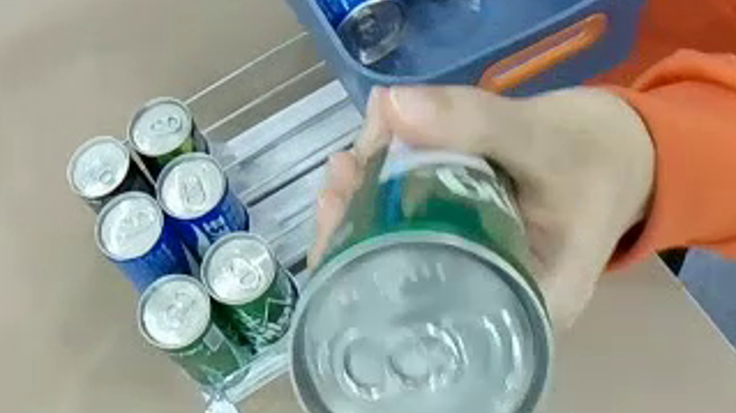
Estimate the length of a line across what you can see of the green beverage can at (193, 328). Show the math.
Physical size: about 4.4 cm
Edge pixels: (167, 354), (213, 309)
Size in the image = sqrt((213 - 167)^2 + (354 - 309)^2) = 64 px
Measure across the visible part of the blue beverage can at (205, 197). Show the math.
Physical size: about 4.7 cm
Edge pixels: (170, 218), (227, 184)
Size in the image = sqrt((227 - 170)^2 + (218 - 184)^2) = 66 px
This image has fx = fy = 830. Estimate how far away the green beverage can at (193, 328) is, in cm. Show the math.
Depth = focal length * physical size / size in the image = 830 * 4.4 / 64 = 57.1 cm
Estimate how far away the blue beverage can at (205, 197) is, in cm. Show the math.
Depth = focal length * physical size / size in the image = 830 * 4.7 / 66 = 59.1 cm
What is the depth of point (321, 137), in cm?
74.2
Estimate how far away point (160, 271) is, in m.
0.595
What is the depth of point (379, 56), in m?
0.497
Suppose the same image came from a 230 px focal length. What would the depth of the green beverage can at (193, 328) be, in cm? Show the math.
Depth = focal length * physical size / size in the image = 230 * 4.4 / 64 = 15.8 cm
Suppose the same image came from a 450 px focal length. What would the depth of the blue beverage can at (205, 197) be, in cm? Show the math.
Depth = focal length * physical size / size in the image = 450 * 4.7 / 66 = 32.0 cm
